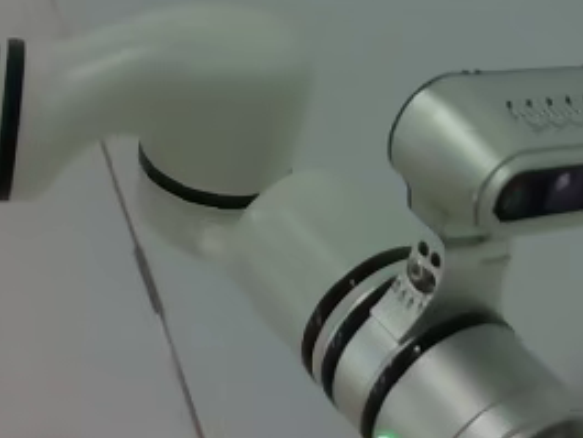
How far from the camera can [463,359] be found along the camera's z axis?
1.374 ft

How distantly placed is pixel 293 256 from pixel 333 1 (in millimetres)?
408

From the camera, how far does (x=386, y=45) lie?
0.861 metres

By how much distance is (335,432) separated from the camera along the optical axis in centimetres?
86.6

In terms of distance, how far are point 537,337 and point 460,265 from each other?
1.633 ft

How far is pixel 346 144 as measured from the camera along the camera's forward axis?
858 millimetres

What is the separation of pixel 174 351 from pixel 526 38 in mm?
312

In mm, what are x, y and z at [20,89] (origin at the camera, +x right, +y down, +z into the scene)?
(-89, -43, 449)

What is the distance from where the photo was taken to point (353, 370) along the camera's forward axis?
1.437 ft

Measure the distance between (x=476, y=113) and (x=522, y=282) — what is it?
50.7 cm

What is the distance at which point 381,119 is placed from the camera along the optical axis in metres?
0.864

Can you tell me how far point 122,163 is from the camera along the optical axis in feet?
2.689

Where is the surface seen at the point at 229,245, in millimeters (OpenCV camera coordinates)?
(-23, 10, 500)

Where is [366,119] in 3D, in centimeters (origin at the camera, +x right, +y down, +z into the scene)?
(4.8, -6.4, 86.1)

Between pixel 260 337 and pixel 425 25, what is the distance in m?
0.230

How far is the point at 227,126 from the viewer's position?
0.475 m

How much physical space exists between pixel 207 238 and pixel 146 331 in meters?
0.331

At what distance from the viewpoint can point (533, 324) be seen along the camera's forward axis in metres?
0.902
